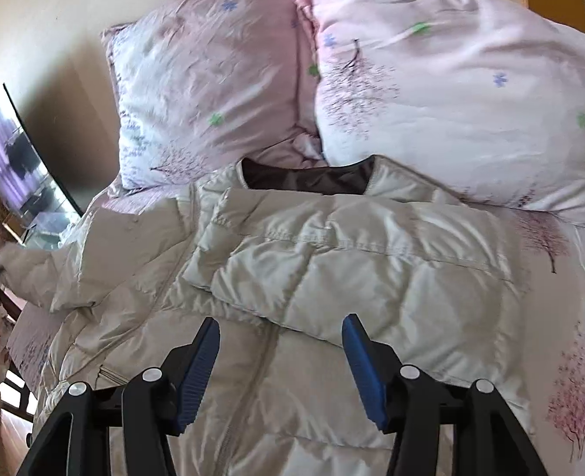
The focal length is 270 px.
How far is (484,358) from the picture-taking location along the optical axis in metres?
0.16

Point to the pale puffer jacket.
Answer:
[304,275]

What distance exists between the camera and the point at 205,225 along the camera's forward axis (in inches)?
14.34

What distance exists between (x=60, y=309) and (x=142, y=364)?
0.24 m

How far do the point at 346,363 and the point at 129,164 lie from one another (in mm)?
550

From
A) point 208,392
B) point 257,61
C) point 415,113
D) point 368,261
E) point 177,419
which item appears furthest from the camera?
point 257,61

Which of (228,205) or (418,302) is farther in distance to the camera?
(228,205)

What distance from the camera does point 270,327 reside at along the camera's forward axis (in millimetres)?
252

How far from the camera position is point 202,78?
1.177ft

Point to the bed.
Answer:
[578,362]

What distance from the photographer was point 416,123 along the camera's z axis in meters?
0.29

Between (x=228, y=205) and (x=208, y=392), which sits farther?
(x=228, y=205)

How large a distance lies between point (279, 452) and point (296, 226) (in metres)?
0.21

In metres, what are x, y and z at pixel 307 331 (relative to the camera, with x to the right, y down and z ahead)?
(0.013, 0.080, 0.224)

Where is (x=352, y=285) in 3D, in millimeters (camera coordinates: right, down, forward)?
(52, 40, 224)

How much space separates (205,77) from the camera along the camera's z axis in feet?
1.17

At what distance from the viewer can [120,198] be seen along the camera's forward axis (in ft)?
1.75

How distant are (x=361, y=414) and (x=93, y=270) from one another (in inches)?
14.46

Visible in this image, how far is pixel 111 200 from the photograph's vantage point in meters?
0.54
